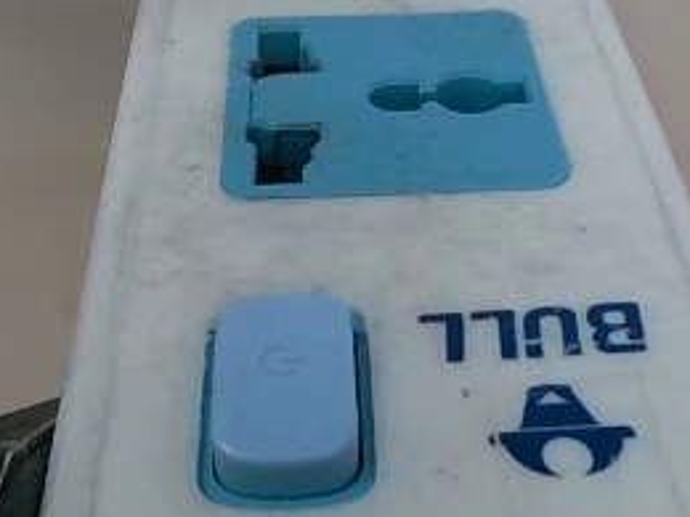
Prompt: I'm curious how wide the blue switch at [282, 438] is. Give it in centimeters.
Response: Approximately 1.1 cm

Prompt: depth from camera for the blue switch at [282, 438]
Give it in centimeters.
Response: Approximately 7.1 cm

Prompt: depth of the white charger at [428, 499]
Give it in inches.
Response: Approximately 2.8 in

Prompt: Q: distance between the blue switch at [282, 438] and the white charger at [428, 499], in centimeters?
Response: Approximately 1.1 cm

